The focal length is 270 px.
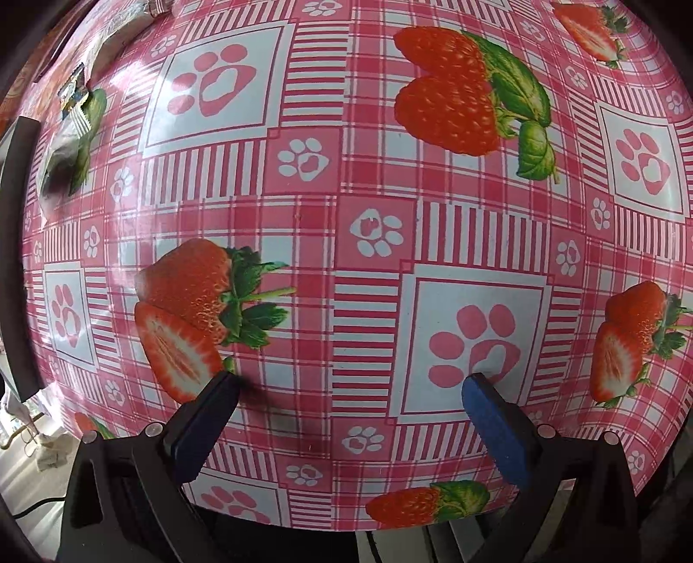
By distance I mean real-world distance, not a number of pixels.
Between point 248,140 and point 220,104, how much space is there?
5.7 centimetres

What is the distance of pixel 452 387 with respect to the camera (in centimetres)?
24.0

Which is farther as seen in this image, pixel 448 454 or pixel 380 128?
pixel 448 454

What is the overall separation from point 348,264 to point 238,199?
109mm

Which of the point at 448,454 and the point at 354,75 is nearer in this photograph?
the point at 354,75

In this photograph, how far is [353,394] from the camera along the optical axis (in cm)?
24.0

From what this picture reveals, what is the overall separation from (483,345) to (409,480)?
7.72 inches

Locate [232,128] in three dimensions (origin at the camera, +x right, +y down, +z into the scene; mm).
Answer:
(-102, -147, 187)

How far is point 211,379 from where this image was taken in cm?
23.4

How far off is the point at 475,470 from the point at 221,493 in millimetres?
361

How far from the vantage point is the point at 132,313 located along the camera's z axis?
0.734 ft

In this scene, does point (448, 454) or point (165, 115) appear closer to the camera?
point (165, 115)

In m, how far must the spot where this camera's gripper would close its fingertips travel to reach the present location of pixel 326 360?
0.107

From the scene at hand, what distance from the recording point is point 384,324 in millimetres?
226

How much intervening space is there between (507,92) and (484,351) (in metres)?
0.269

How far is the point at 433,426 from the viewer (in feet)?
0.820

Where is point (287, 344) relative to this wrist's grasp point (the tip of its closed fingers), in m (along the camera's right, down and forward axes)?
(-0.054, 0.008, 0.100)

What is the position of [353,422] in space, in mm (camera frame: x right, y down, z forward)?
(6, 130, 247)

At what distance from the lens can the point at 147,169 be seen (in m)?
0.191

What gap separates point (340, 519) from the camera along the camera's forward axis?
286mm

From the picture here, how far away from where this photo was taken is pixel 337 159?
0.645ft

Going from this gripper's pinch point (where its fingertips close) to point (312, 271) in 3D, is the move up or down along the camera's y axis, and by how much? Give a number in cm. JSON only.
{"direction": "up", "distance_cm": 5.5}

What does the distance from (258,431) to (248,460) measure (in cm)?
5.8

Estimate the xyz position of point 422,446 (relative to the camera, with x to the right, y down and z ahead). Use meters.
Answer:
(0.083, 0.170, 0.256)

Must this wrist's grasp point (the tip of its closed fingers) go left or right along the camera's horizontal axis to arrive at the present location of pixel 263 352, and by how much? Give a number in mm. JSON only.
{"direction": "left", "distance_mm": 77}
